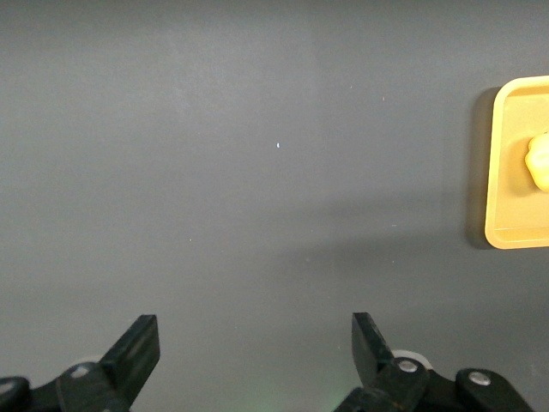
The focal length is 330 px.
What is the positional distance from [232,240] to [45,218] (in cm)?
32.2

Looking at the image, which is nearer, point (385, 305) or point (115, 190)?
point (115, 190)

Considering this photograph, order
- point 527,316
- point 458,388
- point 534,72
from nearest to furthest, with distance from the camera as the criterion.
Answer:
point 458,388 < point 534,72 < point 527,316

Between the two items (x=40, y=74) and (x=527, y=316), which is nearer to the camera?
(x=40, y=74)

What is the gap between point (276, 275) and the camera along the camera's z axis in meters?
0.582

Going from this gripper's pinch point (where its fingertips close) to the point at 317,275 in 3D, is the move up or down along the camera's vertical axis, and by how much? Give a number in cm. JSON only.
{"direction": "down", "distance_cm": 5.4}

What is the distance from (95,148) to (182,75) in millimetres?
186

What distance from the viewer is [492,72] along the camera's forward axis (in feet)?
1.649

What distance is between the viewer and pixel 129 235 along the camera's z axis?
0.569 m

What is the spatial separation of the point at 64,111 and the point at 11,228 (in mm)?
229

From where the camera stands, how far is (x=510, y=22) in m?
0.487

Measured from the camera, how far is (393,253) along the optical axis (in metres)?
0.571

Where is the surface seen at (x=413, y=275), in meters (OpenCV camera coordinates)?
(0.239, 0.116, 0.580)

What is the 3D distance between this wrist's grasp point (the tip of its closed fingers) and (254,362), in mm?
512

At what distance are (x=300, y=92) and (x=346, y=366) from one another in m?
0.499

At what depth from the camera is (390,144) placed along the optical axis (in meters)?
0.529

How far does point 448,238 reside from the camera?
1.849 feet

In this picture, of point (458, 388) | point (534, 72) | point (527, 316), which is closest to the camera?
point (458, 388)

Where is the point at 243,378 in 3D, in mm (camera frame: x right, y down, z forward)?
(-65, 321, 631)

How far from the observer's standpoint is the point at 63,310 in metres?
0.603

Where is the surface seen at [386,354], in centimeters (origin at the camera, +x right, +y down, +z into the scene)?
(3.8, 5.1, 11.6)

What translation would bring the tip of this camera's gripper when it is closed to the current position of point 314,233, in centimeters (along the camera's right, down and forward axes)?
(7.3, -2.1, 40.0)

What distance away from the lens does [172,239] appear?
0.570m

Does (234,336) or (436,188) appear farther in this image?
(234,336)

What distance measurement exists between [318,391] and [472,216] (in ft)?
1.404

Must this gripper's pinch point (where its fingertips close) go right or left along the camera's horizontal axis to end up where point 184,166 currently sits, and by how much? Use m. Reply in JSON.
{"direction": "left", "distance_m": 0.140}

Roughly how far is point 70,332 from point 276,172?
0.485 m
